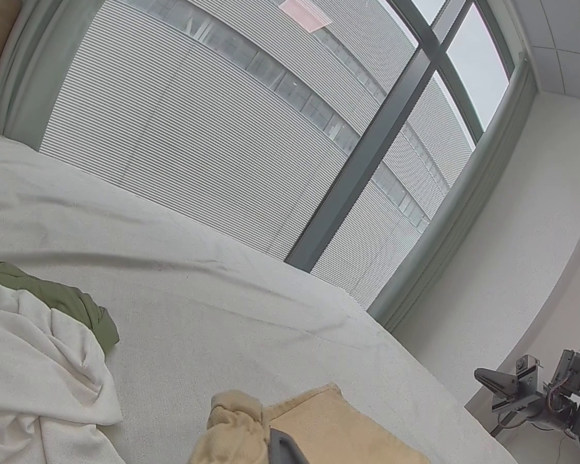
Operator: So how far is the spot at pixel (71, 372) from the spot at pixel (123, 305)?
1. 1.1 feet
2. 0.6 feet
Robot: 2. 0.6 feet
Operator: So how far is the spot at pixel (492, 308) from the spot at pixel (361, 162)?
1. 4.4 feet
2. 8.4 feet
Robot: 1. 4.4 feet
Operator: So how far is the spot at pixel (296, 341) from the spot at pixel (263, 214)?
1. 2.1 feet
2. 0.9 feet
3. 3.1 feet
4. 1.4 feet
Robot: 3. 3.1 feet
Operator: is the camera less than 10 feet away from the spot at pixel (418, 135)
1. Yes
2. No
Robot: 1. Yes
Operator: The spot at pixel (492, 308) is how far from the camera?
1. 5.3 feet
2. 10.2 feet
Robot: 1. 5.3 feet
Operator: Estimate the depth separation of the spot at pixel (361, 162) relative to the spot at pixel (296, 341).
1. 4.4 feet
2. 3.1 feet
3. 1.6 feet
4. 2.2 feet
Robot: 2. 3.1 feet
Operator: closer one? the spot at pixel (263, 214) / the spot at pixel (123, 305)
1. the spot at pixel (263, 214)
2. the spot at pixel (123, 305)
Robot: 2. the spot at pixel (123, 305)
